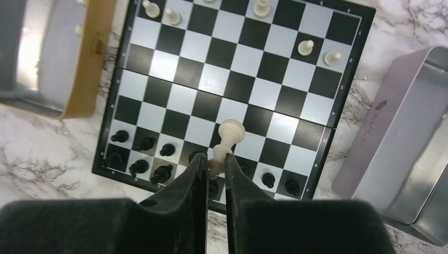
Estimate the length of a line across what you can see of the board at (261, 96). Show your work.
True size ≈ 28.4 cm
Edges: (110, 87), (343, 101)
Apparent size = √((343 − 110)² + (101 − 87)²) = 233 px
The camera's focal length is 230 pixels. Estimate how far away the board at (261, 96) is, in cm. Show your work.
Depth = focal length × true size / apparent size = 230 × 28.4 / 233 = 28.0 cm
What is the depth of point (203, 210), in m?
0.104
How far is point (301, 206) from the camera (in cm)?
3.3
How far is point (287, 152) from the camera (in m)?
0.278
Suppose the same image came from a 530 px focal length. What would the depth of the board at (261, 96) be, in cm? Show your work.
Depth = focal length × true size / apparent size = 530 × 28.4 / 233 = 64.6 cm
